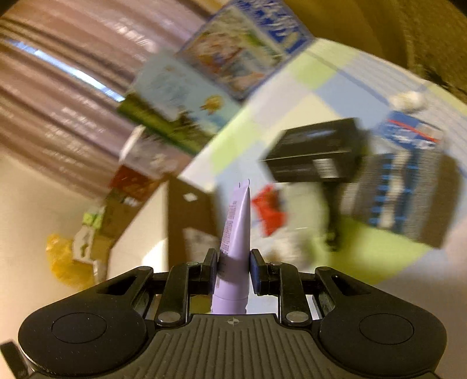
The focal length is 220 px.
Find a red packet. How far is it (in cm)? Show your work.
Position in the image: (270, 211)
Endpoints: (257, 214), (280, 205)
Size in the image = sqrt((280 - 257)^2 + (214 - 205)^2) = 25 px
Actual size: about 3.8 cm
Depth = focal length * actual size / size in the image = 220 * 3.8 / 25 = 33.4 cm
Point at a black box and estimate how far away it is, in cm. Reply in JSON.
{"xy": [318, 154], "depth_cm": 23.5}
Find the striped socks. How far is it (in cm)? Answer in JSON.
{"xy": [400, 187], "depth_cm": 17.6}
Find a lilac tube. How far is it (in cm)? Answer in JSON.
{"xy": [237, 233], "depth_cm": 12.8}
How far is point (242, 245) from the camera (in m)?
0.127
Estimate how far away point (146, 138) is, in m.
0.550
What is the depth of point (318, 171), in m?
0.254
